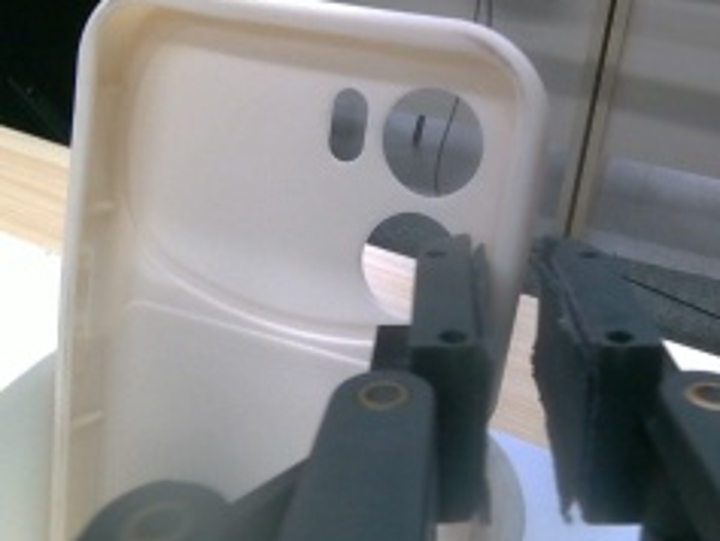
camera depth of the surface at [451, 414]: 7.4 cm
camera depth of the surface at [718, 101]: 112.7 cm
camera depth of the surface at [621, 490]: 7.3 cm
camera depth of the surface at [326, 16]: 9.0 cm
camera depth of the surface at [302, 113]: 9.8 cm
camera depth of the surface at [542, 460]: 22.3 cm
